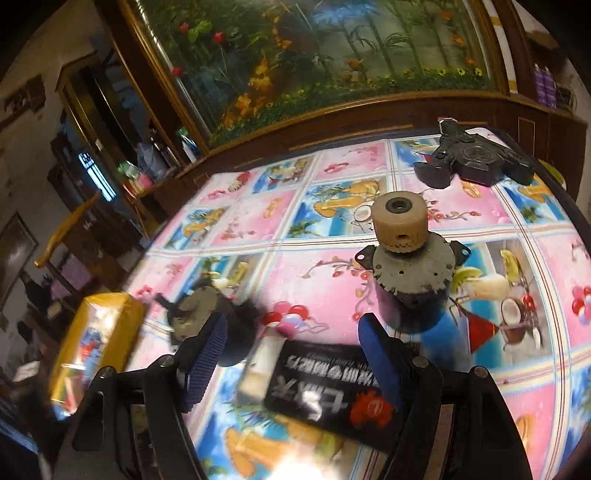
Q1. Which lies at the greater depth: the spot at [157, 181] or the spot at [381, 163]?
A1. the spot at [157, 181]

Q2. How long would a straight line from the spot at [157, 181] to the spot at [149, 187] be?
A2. 18.7 cm

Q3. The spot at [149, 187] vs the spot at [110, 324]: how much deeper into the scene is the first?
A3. 132.0 cm

